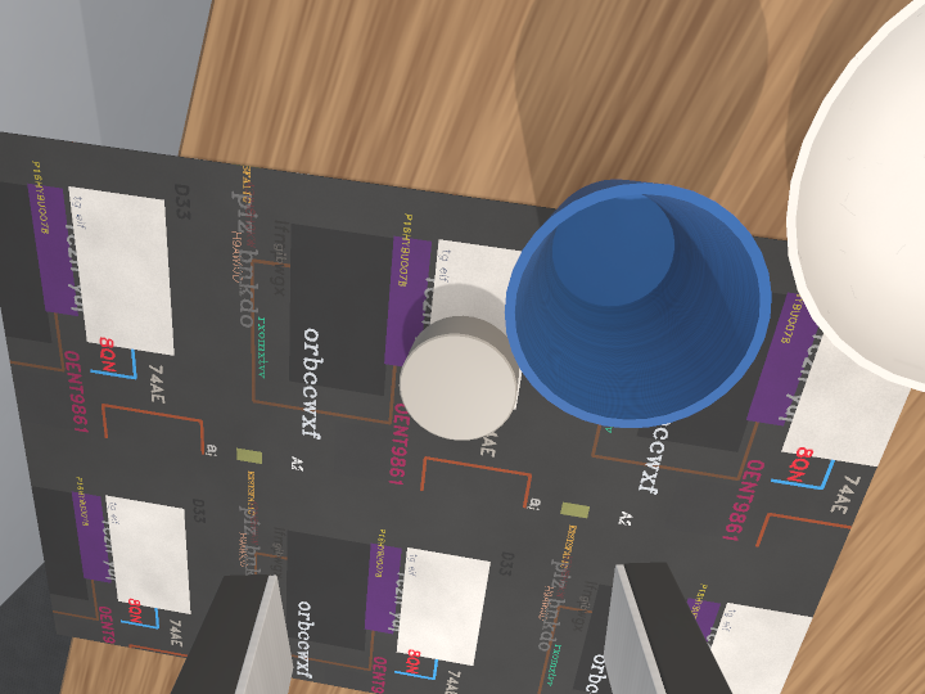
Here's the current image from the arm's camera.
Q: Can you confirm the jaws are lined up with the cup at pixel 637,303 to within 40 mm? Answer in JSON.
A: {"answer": false}
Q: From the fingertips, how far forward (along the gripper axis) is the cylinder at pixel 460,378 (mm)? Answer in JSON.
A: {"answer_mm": 154}
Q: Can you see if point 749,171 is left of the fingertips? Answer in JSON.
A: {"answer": false}
